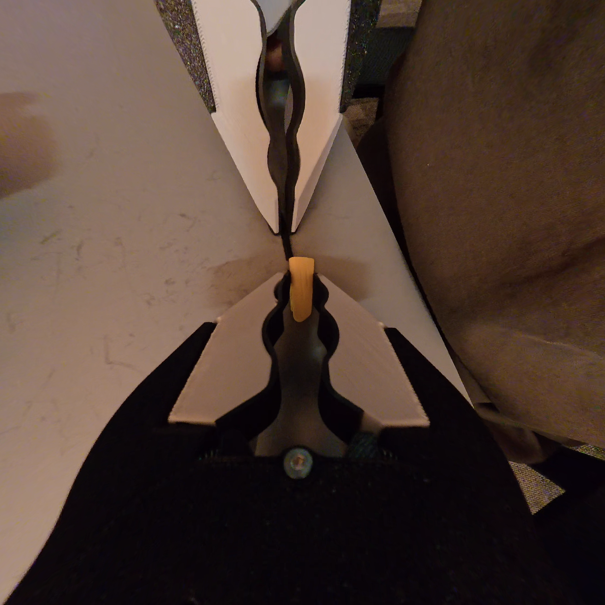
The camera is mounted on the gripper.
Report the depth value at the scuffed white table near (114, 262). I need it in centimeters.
14.2 cm
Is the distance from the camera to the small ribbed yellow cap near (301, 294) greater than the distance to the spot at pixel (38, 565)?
yes
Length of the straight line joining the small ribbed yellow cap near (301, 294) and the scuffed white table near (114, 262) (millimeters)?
106 mm
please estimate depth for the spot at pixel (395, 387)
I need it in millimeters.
73 mm
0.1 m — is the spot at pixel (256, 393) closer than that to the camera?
yes
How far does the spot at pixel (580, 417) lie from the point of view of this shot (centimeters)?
12.0 cm
